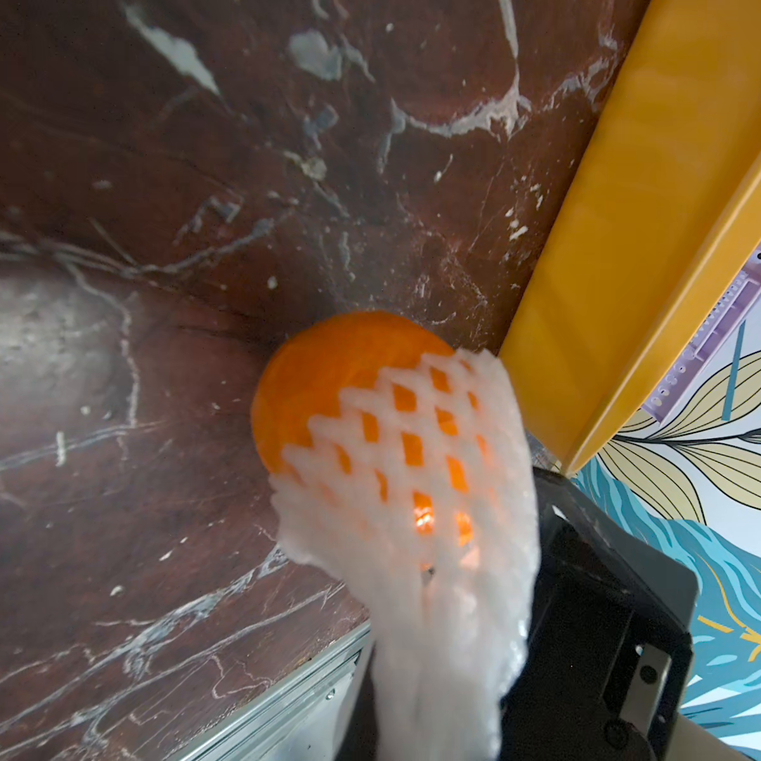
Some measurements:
Q1. I need to know whether the yellow bin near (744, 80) is less than 10 inches from the hand's fingertips. True or false?
A1. True

